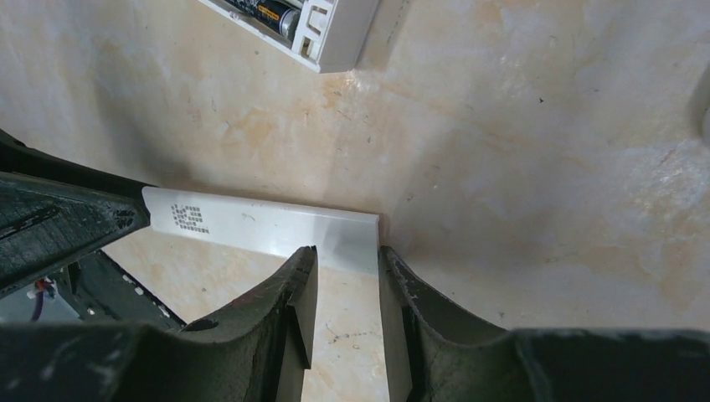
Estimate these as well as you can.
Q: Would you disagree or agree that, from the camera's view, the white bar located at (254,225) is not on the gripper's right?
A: agree
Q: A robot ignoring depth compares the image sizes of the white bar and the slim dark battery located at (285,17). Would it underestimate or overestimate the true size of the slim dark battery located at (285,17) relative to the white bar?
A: overestimate
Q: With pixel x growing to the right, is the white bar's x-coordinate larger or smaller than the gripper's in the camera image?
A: smaller
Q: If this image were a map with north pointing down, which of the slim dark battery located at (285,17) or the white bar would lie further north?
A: the white bar
